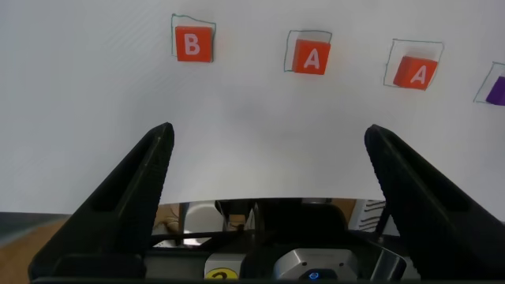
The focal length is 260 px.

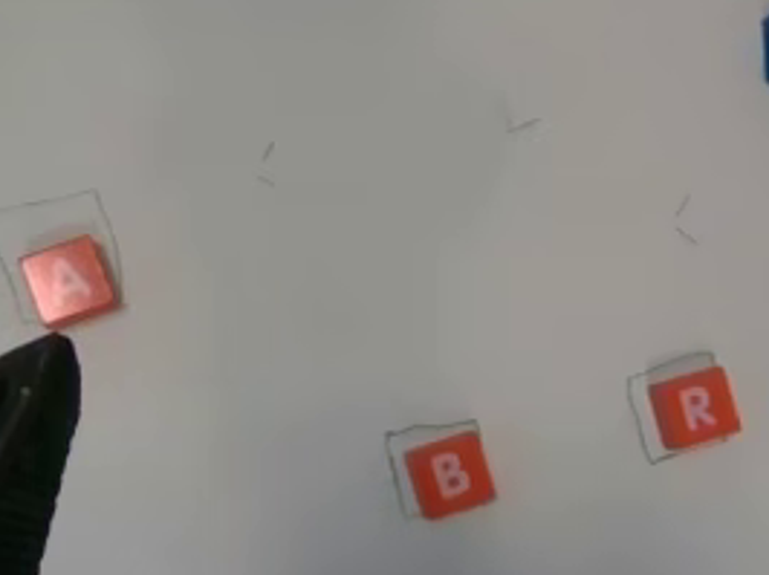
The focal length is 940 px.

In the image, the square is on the left.
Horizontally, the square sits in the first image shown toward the right.
